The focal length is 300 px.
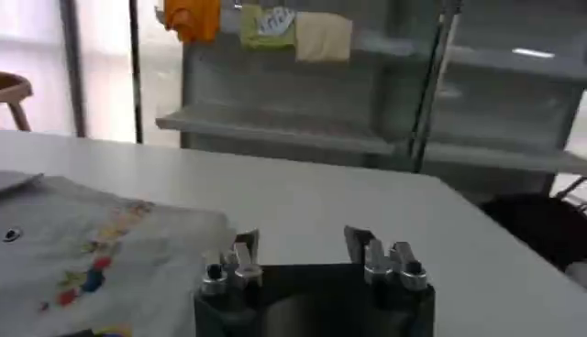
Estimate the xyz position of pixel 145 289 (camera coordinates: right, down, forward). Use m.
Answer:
(-0.123, 0.096, 0.242)

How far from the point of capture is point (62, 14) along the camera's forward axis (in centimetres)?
128.1

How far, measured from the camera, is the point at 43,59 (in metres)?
1.395

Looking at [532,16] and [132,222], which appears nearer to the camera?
[132,222]

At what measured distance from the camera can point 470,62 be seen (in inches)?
37.92

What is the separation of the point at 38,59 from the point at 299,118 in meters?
1.294

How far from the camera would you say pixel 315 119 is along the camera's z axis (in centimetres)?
115.8

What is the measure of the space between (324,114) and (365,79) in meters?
0.204

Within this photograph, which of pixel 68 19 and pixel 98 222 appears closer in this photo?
pixel 98 222

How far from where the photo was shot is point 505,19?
0.964m

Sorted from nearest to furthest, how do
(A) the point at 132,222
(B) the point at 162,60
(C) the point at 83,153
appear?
1. (A) the point at 132,222
2. (C) the point at 83,153
3. (B) the point at 162,60

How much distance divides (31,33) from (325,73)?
1.364 meters

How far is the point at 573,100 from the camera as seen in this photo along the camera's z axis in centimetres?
105.2

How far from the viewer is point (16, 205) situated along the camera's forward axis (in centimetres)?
36.5

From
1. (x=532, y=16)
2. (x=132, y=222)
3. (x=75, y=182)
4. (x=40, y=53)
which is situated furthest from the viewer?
(x=40, y=53)

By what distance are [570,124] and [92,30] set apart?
6.403 ft

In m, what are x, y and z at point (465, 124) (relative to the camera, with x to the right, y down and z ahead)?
(0.624, -0.178, 1.091)

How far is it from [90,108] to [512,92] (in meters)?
1.786

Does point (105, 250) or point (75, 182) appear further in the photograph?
point (75, 182)

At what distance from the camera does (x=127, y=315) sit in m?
0.220

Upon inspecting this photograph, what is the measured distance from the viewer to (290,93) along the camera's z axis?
1191 mm

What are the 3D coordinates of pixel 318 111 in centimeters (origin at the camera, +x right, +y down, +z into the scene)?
(9.2, -24.5, 119.8)

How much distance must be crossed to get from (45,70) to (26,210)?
1.453 meters
